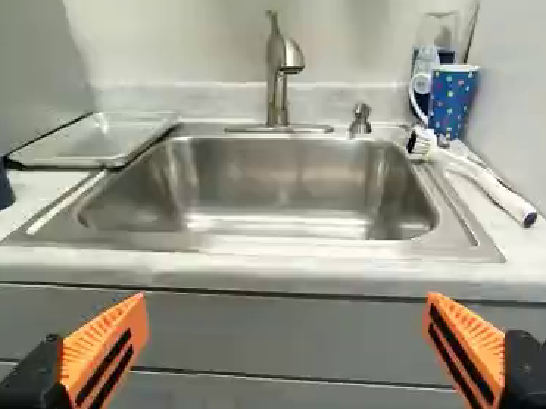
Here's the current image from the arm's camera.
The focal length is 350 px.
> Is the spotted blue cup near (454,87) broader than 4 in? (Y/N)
N
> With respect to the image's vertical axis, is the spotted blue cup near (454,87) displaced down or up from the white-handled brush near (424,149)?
up
